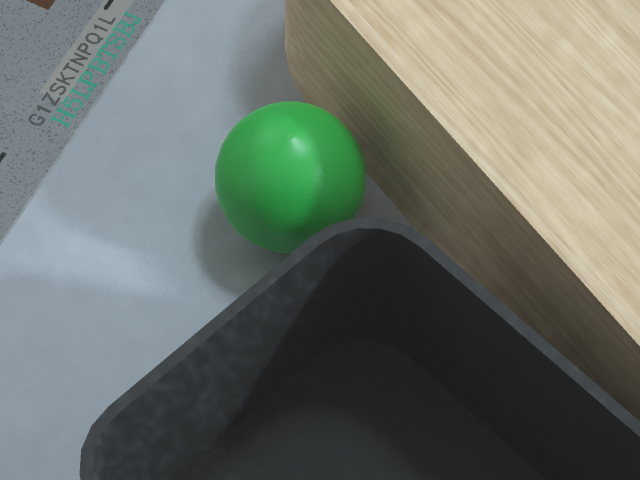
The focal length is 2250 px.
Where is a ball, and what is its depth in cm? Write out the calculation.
Pixel: (288, 175)
Edges: (222, 209), (353, 136)
Size in pixels = sqrt((353 - 222)**2 + (209 - 136)**2) = 150 px
True size ~ 5.5 cm
Depth = focal length * true size / size in pixels = 2250 * 5.5 / 150 = 82.5 cm
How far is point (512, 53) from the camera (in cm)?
90.1
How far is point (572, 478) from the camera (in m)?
0.788
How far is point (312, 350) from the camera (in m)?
0.824
